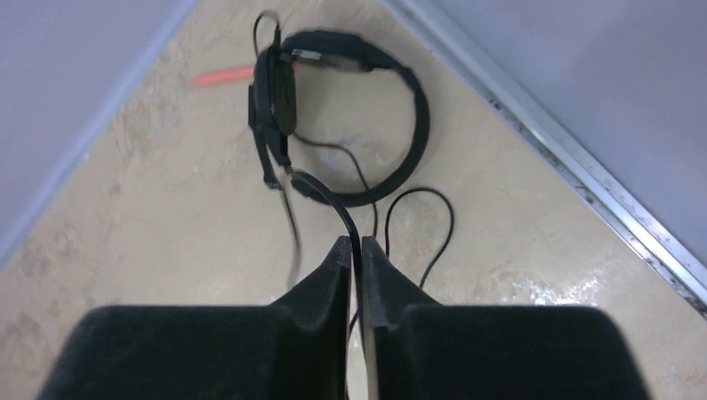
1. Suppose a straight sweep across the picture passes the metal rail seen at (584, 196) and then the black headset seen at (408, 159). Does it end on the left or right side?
left
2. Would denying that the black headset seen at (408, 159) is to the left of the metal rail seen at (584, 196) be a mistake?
yes
